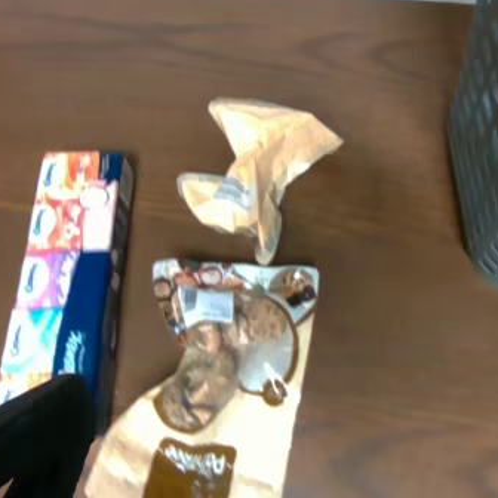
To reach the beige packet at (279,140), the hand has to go left.
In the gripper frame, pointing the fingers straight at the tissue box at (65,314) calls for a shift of 8.4 inches to the left and 6.7 inches down.
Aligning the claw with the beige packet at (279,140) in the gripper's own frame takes 1.7 inches to the left and 2.4 inches down.
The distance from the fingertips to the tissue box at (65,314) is 14.9 inches.
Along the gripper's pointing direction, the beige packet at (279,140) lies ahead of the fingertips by 16.4 inches.
